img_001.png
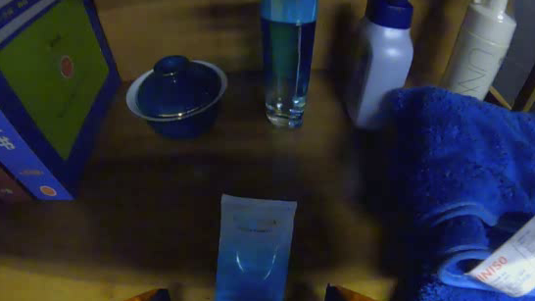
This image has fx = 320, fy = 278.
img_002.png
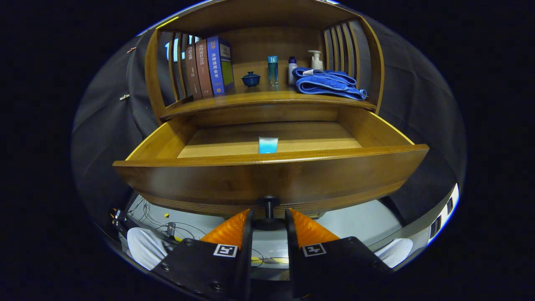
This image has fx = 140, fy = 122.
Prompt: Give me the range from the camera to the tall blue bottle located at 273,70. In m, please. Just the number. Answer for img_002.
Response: 0.398

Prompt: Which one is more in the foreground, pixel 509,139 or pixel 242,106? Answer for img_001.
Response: pixel 509,139

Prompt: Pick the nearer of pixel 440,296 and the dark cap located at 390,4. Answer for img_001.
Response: pixel 440,296

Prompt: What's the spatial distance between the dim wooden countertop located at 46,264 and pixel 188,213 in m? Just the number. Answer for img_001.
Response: 0.113

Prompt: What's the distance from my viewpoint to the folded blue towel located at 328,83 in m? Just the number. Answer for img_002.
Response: 0.252

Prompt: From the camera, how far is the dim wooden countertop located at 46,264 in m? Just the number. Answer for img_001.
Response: 0.169

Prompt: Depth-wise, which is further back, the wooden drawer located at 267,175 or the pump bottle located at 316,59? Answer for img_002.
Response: pump bottle

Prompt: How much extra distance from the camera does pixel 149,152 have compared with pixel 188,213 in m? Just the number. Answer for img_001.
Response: 0.038

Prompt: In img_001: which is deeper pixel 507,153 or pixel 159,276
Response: pixel 159,276

